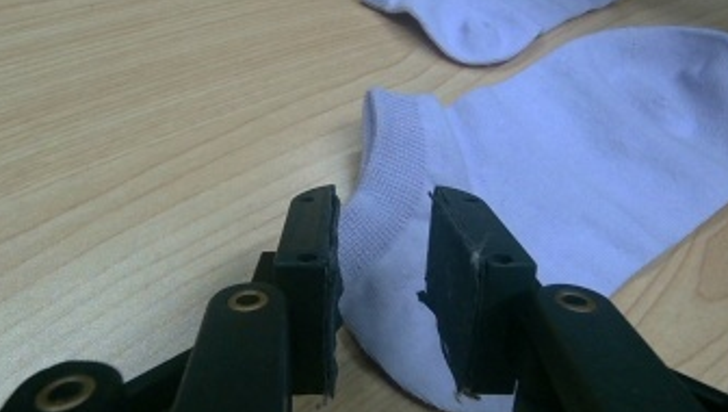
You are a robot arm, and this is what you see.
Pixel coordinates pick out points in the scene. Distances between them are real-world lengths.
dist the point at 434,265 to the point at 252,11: 14.3 cm
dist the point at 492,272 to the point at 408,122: 7.9 cm
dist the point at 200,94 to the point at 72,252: 6.8 cm
